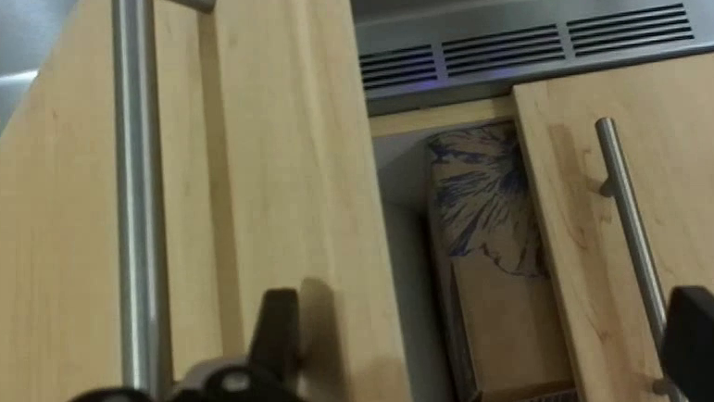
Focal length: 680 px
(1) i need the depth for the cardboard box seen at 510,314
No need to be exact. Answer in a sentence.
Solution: The cardboard box seen at 510,314 sits about 45 cm away.
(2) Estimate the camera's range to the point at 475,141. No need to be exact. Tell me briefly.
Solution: About 49 cm from the camera.
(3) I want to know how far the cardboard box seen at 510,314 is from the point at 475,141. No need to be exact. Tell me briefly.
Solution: Just about 13 cm.
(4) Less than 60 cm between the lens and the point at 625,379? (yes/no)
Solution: yes
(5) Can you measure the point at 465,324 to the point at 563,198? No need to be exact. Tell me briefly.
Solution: Approximately 11 cm.
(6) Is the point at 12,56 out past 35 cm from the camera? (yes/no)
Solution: yes
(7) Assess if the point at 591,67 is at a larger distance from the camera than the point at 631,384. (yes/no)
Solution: yes
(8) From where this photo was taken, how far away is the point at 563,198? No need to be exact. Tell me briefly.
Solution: Around 45 cm.
